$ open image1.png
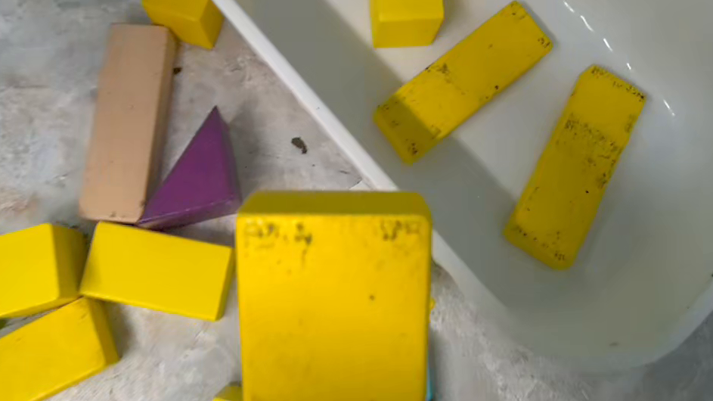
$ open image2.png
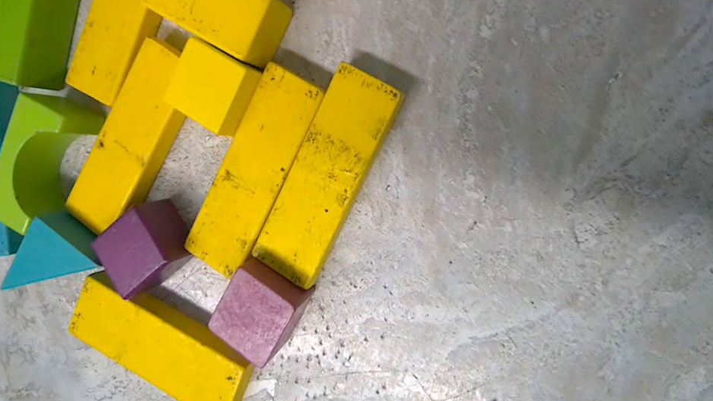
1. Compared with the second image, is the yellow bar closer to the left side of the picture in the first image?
no
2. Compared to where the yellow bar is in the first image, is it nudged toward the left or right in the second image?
left
